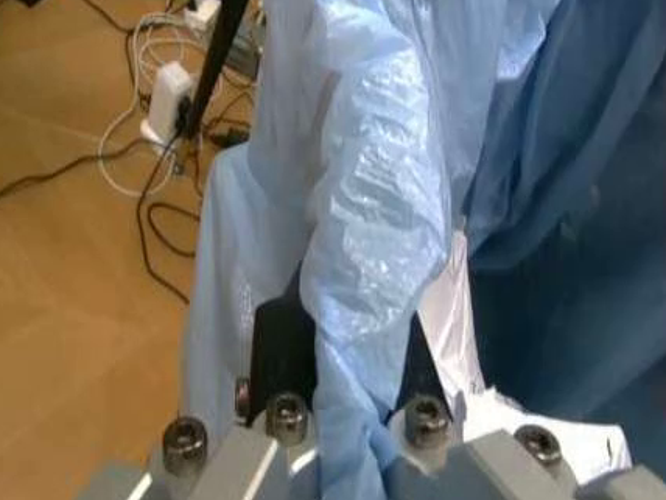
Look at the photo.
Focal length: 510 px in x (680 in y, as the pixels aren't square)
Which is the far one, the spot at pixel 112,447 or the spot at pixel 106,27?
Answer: the spot at pixel 106,27
